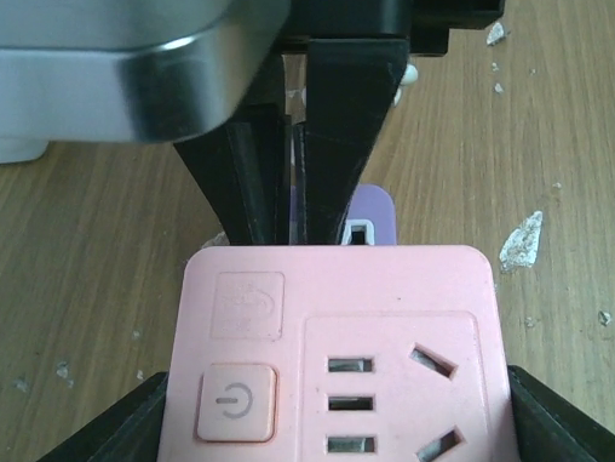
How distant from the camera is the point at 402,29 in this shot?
91 mm

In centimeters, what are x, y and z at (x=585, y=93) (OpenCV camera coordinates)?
(12.8, -6.3, 21.0)

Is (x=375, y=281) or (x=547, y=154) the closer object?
(x=375, y=281)

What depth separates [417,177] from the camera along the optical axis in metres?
0.20

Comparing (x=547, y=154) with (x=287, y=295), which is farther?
(x=547, y=154)

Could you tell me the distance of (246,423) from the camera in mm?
77

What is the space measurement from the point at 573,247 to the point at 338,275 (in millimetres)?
135

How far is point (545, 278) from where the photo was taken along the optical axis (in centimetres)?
17.7

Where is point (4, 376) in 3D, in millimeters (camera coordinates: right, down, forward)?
(-112, 54, 182)

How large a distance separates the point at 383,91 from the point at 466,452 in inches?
2.64

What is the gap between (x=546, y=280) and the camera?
17.7cm

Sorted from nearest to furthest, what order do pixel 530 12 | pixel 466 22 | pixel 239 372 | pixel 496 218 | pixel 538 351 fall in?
pixel 239 372, pixel 466 22, pixel 538 351, pixel 496 218, pixel 530 12

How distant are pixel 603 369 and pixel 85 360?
18.9cm

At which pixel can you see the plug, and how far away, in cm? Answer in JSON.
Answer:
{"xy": [380, 206], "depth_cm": 16.2}

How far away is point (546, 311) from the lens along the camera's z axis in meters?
0.17

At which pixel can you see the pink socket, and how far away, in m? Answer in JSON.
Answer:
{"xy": [338, 418], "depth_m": 0.077}

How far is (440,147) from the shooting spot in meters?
0.20

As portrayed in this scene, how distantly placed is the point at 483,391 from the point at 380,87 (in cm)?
6.0

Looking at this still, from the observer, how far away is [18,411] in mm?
176
